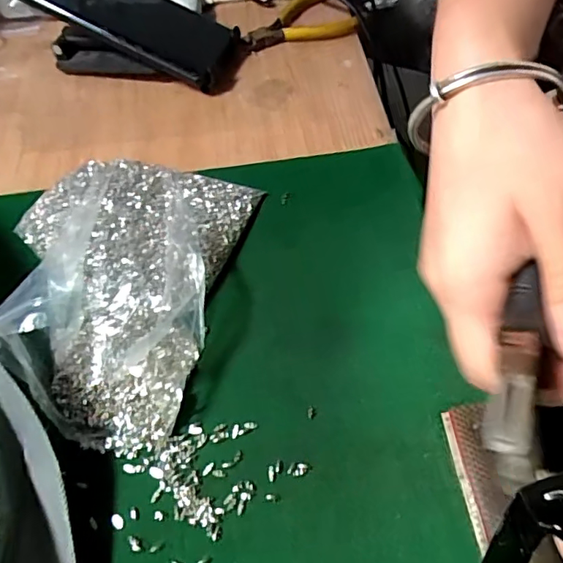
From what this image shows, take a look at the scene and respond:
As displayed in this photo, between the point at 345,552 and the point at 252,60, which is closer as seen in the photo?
the point at 345,552

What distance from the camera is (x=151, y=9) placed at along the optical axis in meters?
0.436

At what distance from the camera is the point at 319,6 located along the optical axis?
1.640ft

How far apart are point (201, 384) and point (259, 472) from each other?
58 millimetres

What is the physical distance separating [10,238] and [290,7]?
327 mm

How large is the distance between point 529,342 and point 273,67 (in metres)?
0.365

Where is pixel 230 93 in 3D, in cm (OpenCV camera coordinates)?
(-4.2, -15.6, 43.7)

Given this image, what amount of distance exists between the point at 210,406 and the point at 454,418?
12.4cm

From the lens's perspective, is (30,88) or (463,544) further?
(30,88)

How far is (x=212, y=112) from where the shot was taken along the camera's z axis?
1.402ft

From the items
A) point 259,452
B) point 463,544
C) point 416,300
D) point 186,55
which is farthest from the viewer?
point 186,55

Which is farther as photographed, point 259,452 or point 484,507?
point 259,452

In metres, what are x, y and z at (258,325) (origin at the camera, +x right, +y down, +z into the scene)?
(-0.013, 0.025, 0.308)

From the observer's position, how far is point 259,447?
0.268 m

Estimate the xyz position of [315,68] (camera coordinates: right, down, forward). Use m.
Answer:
(0.029, -0.183, 0.449)

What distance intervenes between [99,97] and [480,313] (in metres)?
0.389

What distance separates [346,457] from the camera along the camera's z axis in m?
0.263

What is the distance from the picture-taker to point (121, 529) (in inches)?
9.96

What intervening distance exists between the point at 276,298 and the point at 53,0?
0.304 meters

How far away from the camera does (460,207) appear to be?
175mm

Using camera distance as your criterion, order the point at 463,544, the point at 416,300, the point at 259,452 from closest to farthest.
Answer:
the point at 463,544, the point at 259,452, the point at 416,300

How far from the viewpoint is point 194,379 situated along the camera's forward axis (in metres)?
0.294

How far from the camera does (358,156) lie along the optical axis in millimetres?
380
